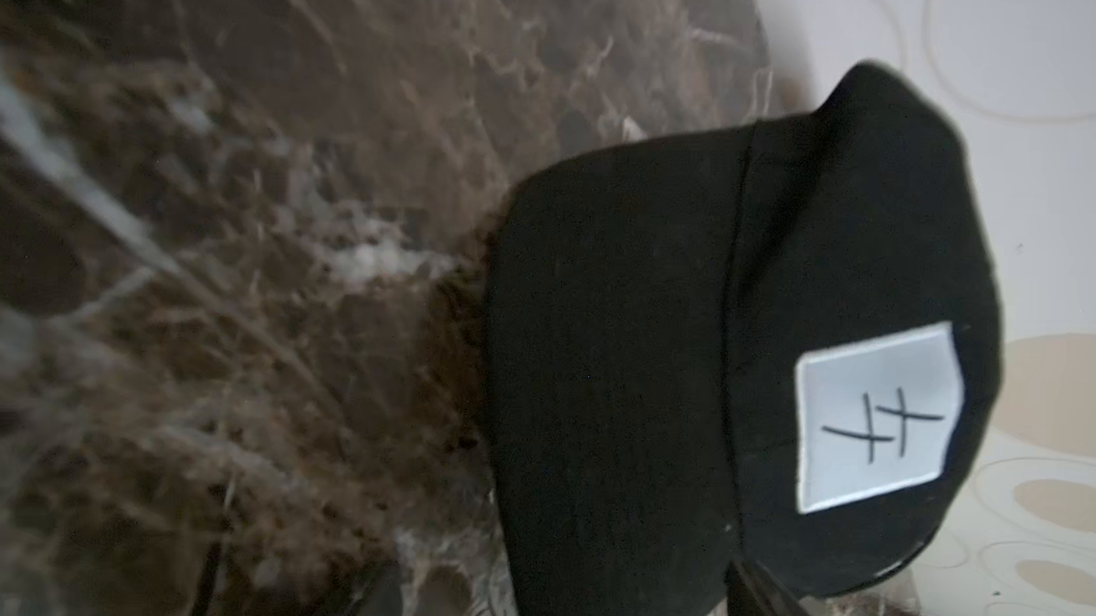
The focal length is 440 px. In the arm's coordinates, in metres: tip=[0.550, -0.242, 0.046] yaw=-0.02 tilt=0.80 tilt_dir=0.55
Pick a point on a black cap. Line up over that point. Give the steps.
Black cap: at (727, 278)
Spot straight below the gripper: (492, 534)
Gap right in the picture ≈ 0.059 m
Gap up in the picture ≈ 0.063 m
Picture right, in the arm's axes = (cos(yaw), sin(yaw)) = (cos(-0.02), sin(-0.02)) = (1.000, -0.020)
Picture up, in the arm's axes = (-sin(yaw), cos(yaw)) = (0.020, 1.000)
Move = gap right × picture right + gap up × picture up = 0.059 × (1.000, -0.020) + 0.063 × (0.020, 1.000) = (0.060, 0.062) m
Goal = tip + move = (0.550, -0.242) + (0.060, 0.062) = (0.610, -0.180) m
Distance to move = √(0.060² + 0.062²) = 0.086 m
Already lined up (within 0.02 m)? 0.086 ≥ 0.02, so no
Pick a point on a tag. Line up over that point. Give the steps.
Tag: at (880, 393)
Spot straight below the gripper: (492, 534)
Gap right in the picture ≈ 0.095 m
Gap up in the picture ≈ 0.031 m
Picture right, in the arm's axes = (cos(yaw), sin(yaw)) = (cos(-0.02), sin(-0.02)) = (1.000, -0.020)
Picture up, in the arm's axes = (-sin(yaw), cos(yaw)) = (0.020, 1.000)
Move = gap right × picture right + gap up × picture up = 0.095 × (1.000, -0.020) + 0.031 × (0.020, 1.000) = (0.096, 0.029) m
Goal = tip + move = (0.550, -0.242) + (0.096, 0.029) = (0.646, -0.213) m
Distance to move = √(0.096² + 0.029²) = 0.100 m
Already lined up (within 0.02 m)? 0.100 ≥ 0.02, so no
